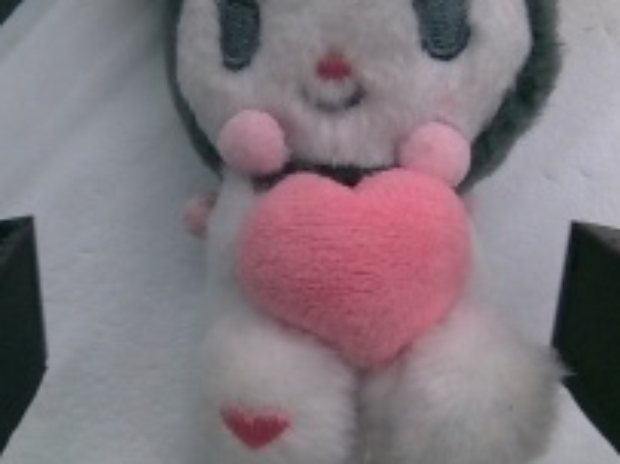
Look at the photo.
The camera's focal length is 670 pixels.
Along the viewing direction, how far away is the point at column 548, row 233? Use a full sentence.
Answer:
The camera sees the point at column 548, row 233 at a depth of 14.0 centimetres.
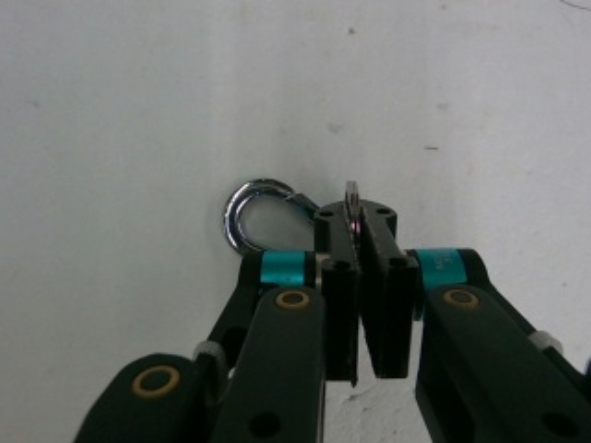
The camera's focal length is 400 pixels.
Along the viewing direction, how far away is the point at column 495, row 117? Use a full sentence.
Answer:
The camera sees the point at column 495, row 117 at a depth of 13.5 centimetres.
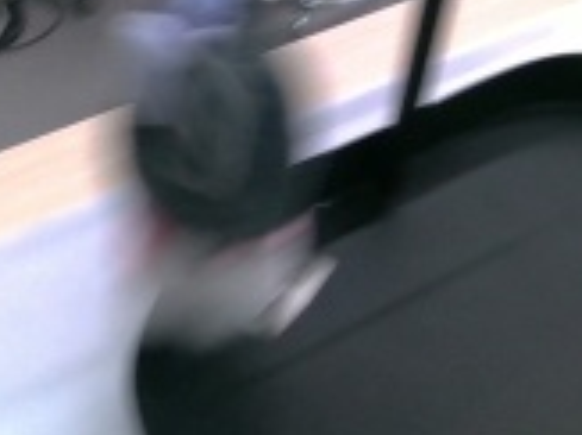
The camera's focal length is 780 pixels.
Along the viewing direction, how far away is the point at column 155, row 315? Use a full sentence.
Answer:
The camera sees the point at column 155, row 315 at a depth of 26.3 centimetres.
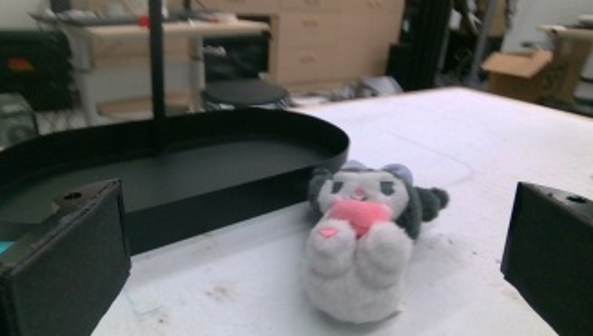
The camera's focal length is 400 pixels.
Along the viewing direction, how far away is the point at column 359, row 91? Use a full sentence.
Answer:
The camera sees the point at column 359, row 91 at a depth of 261.6 centimetres.
